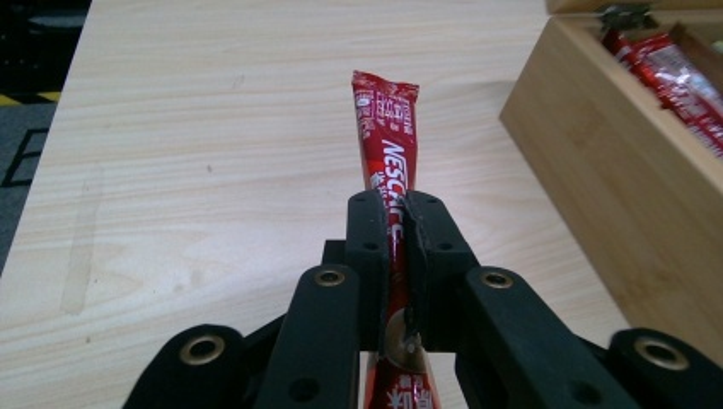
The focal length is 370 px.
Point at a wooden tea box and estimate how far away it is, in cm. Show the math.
Location: (628, 172)
Opposite edges: (569, 224), (698, 141)
Apparent span = √((698 - 569)² + (224 - 141)²) = 153 px
Physical span ≈ 7.2 cm
Depth = focal length × physical span / apparent span = 370 × 7.2 / 153 = 17.4 cm
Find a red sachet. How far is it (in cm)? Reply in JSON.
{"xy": [399, 385], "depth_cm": 8.1}
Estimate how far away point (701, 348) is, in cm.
14.9
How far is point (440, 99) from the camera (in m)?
0.271
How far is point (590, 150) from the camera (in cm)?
19.0
